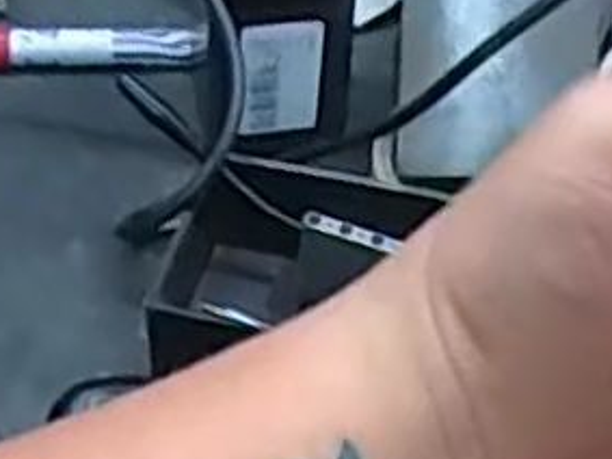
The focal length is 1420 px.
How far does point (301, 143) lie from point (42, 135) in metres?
0.105

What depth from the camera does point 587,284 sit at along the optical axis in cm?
27.6

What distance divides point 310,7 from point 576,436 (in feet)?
0.828

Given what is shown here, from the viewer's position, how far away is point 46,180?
1.786 ft

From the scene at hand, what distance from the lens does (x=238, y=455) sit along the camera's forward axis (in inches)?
11.05

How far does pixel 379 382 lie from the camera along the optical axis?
0.950 feet

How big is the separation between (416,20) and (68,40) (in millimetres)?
150

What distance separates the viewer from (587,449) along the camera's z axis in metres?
0.302

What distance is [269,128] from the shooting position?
0.543 meters

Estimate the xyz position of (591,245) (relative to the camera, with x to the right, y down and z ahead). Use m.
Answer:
(0.053, 0.003, 0.272)

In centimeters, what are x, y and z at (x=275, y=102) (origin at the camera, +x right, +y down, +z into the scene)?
(-1.1, -4.8, 53.8)

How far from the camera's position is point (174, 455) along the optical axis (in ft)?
0.914

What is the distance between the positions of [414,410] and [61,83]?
335 millimetres

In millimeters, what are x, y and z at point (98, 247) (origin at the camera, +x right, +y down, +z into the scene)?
(-77, 7, 522)

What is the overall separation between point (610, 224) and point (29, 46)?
14.50 inches

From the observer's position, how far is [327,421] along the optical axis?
286 millimetres

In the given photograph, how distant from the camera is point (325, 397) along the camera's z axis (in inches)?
11.32
